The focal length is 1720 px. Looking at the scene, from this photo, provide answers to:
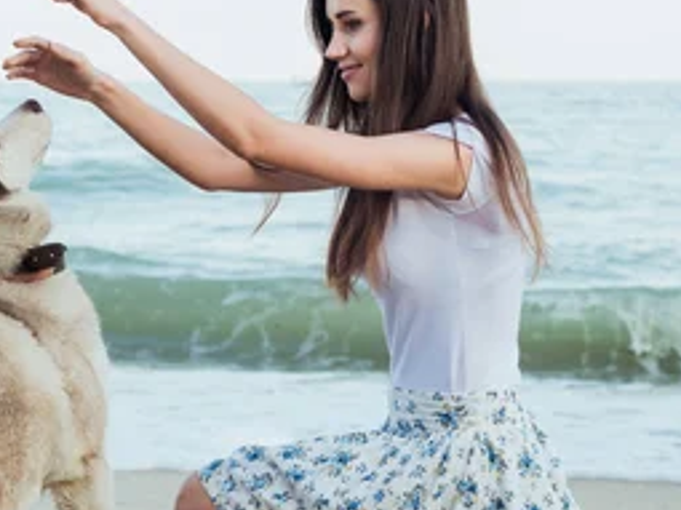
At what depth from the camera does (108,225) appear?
1782cm

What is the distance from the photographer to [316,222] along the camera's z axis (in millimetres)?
17705

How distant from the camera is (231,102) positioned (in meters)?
3.86

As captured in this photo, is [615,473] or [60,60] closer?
[60,60]

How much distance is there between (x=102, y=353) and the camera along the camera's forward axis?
462 centimetres

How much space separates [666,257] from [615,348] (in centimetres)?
377

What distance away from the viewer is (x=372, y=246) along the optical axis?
14.6 feet

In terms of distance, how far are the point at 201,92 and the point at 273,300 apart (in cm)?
990

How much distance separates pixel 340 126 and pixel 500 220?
61 centimetres

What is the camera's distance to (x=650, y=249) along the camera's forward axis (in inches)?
642

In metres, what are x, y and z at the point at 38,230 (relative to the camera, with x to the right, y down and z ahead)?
(-0.80, -0.06, 4.53)

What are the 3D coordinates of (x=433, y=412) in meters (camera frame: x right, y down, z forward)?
(0.24, 0.41, 4.50)

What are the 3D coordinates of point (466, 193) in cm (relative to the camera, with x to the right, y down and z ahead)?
(32, -16, 434)

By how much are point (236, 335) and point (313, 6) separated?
845 cm

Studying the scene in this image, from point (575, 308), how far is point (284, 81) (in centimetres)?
2216

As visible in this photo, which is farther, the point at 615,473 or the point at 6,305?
the point at 615,473

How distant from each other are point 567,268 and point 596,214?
10.6 ft

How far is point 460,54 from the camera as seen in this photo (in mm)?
4486

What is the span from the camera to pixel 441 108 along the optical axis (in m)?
4.45

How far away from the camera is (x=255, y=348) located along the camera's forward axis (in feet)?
41.6
